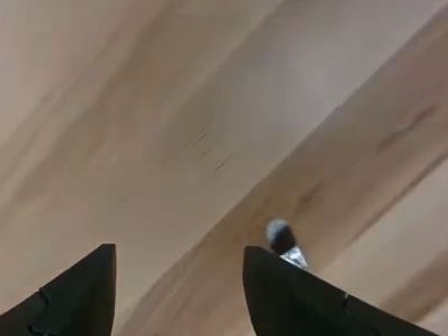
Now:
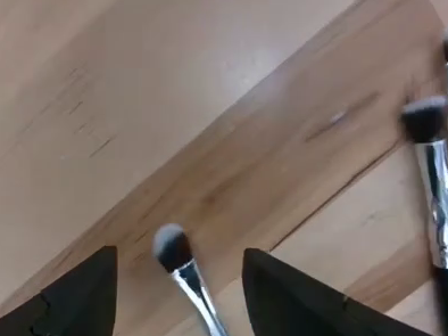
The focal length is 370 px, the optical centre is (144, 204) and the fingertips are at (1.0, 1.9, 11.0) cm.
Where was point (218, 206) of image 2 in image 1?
[314, 204]
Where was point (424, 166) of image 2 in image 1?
out of view
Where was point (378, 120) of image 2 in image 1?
[439, 126]
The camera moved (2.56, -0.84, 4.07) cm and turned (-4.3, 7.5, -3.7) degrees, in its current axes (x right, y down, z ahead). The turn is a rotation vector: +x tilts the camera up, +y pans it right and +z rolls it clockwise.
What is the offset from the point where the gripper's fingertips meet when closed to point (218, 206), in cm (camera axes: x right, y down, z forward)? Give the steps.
In image 1: (314, 204)
Lens distortion: small
Corrected for the turn = (314, 204) rotated by (4.3, -7.5, 3.7) degrees = (259, 186)
Shift in x = 259 - 218 = 41 px
Pixels from centre = 259 - 144 = 115 px
Depth = (focal length * move right - pixels from centre * move ahead) / shift = (370 * 2.56 - 115 * 4.07) / 41 = (947.2 - 468.05) / 41 = 479.15 / 41 = 11.7 cm
Right of the camera = (x - centre x) * depth / focal length = (218 - 144) * 11.7 / 370 = 2.3 cm
Down from the camera = (y - centre y) * depth / focal length = (206 - 204) * 11.7 / 370 = 0.1 cm
From the fingertips = (right, down, depth) - fingertips = (2.3, 0.1, 11.7) - (1.0, 1.9, 11.0) = (1.3, -1.8, 0.7) cm
Would the fingertips close on that exact spot? maybe
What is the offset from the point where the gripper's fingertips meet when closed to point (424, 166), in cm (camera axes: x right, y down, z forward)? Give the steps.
In image 1: out of view, so can't triangulate
Estimated depth ~ 11.3 cm
Right of the camera ~ 8.7 cm
Down from the camera ~ -1.2 cm
From the fingertips = (right, down, depth) - fingertips = (8.7, -1.2, 11.3) - (1.0, 1.9, 11.0) = (7.7, -3.1, 0.3) cm
Would the fingertips close on that exact spot? no
